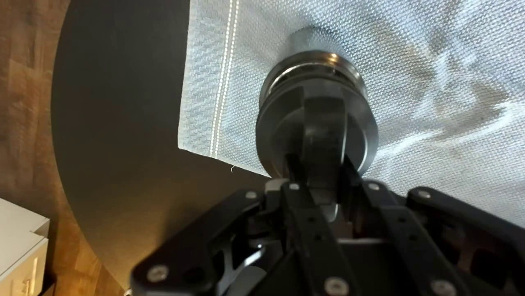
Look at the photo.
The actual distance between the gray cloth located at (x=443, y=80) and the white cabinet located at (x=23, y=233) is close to 2000mm.
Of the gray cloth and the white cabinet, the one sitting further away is the white cabinet.
